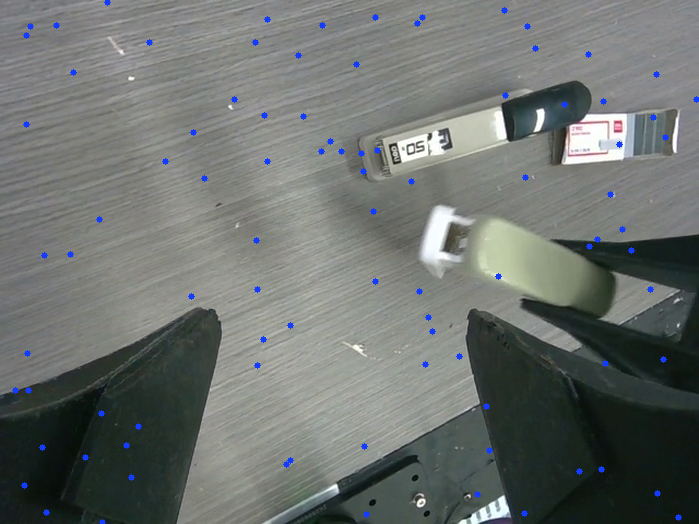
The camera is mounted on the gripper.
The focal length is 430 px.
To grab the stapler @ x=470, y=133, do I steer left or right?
right

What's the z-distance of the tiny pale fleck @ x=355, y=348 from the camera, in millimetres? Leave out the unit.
322

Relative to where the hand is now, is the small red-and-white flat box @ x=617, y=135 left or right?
right

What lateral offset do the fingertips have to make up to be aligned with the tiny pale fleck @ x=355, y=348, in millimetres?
right: 8

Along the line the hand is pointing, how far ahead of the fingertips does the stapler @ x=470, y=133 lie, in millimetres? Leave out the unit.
155

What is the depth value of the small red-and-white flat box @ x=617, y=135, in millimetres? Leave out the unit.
357

